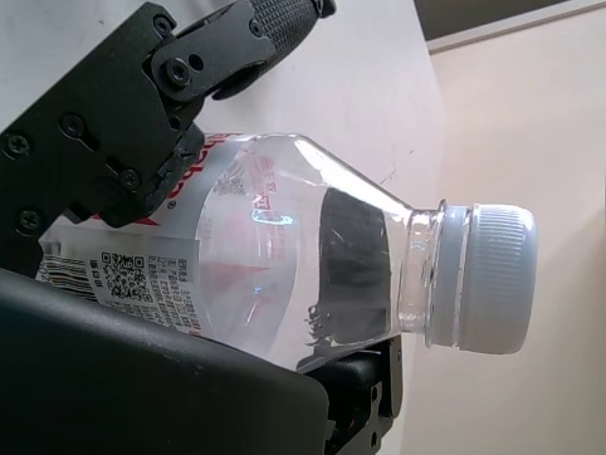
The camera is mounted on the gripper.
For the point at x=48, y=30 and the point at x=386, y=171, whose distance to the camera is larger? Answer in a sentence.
Looking at the point at x=48, y=30 and the point at x=386, y=171, the one further back is the point at x=386, y=171.

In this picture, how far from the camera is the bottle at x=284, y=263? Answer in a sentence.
From where the picture was taken, the bottle at x=284, y=263 is about 103 millimeters away.

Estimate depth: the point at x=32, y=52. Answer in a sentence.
The distance between the camera and the point at x=32, y=52 comes out to 222 millimeters.

